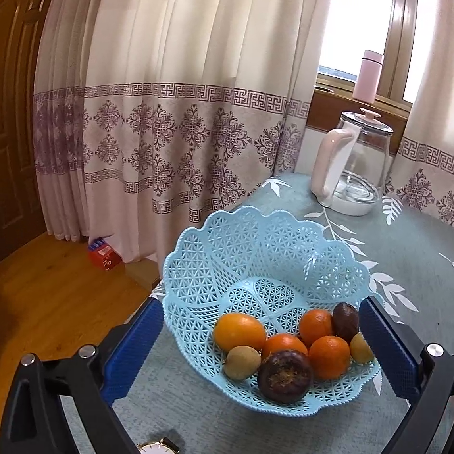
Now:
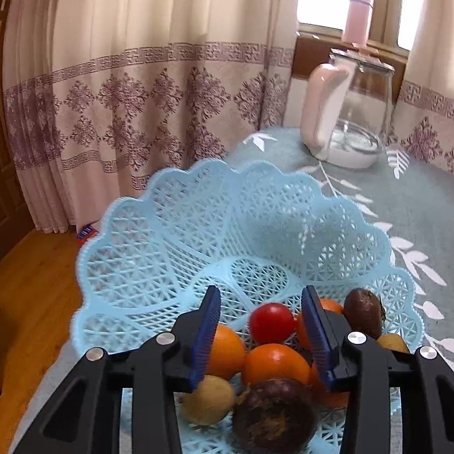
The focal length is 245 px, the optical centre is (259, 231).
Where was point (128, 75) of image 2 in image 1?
[161, 108]
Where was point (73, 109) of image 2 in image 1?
[101, 126]
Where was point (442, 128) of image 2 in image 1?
[435, 179]
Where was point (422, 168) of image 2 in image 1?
[412, 215]
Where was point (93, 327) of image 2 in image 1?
[171, 310]
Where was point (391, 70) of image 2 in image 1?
[390, 132]
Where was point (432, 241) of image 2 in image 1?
[410, 277]
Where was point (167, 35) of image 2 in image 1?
[199, 73]
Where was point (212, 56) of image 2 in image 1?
[239, 102]
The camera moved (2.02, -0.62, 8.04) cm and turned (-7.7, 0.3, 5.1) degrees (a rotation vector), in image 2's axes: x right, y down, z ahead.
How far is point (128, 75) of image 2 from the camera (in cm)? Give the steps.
In image 1: (161, 108)
Lens distortion: too large to triangulate
Estimated depth: about 49.3 cm
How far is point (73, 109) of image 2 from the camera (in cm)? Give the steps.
In image 1: (101, 126)
Lens distortion: too large to triangulate
Estimated depth: about 69.0 cm
